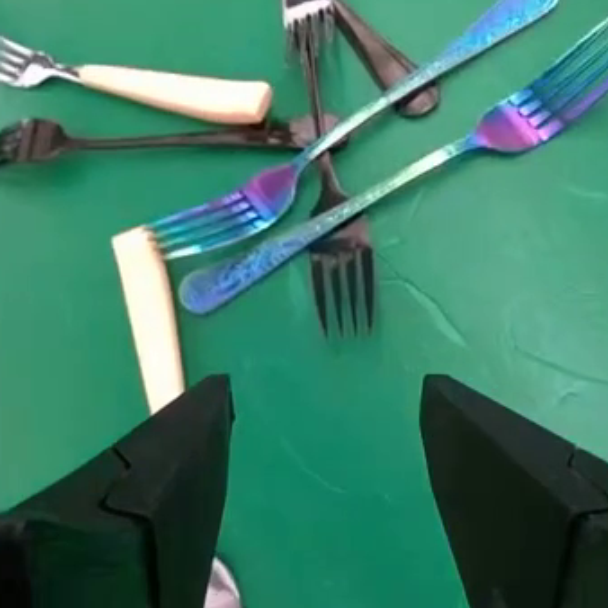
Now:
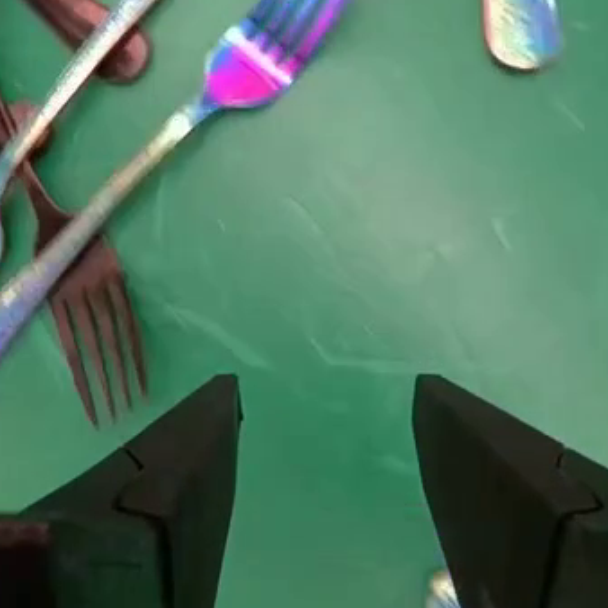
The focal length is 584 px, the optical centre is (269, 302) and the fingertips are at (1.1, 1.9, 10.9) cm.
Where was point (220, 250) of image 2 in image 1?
[450, 251]
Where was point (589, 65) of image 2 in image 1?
out of view
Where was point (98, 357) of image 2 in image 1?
[336, 296]
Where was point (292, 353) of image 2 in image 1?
[486, 342]
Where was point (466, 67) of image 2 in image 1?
out of view
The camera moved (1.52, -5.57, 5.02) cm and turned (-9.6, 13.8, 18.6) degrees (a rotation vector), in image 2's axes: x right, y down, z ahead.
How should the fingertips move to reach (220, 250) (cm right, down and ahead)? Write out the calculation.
Match in image 1: (450, 251)
Lens distortion: small
With the camera's turn undone = (450, 251) rotated by (9.6, -13.8, -18.6) degrees = (269, 122)
Disparity in y = 122 − 250 = -128 px
Pixels from centre = 122 − 302 = -180 px
Depth = (focal length × move down − pixels from centre × move ahead) / disparity = (584 × (-5.57) − (-180) × 5.02) / (-128) = (-3252.88 − (-903.6)) / (-128) = -2349.28 / (-128) = 18.4 cm
Right of the camera = (x − centre x) × depth / focal length = (220 − 269) × 18.4 / 584 = -1.5 cm
Down from the camera = (y − centre y) × depth / focal length = (250 − 302) × 18.4 / 584 = -1.6 cm
From the fingertips = (right, down, depth) − fingertips = (-1.5, -1.6, 18.4) − (1.1, 1.9, 10.9) = (-2.6, -3.5, 7.5) cm
Between the fingers? no
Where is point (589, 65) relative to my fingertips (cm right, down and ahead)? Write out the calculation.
Match in image 1: out of view, so can't triangulate
Estimated depth ≈ 16.9 cm
Right of the camera = (x − centre x) × depth / focal length = (589 − 269) × 16.9 / 584 = 9.3 cm
Down from the camera = (y − centre y) × depth / focal length = (65 − 302) × 16.9 / 584 = -6.9 cm
From the fingertips = (right, down, depth) − fingertips = (9.3, -6.9, 16.9) − (1.1, 1.9, 10.9) = (8.2, -8.8, 6.0) cm
Between the fingers? no
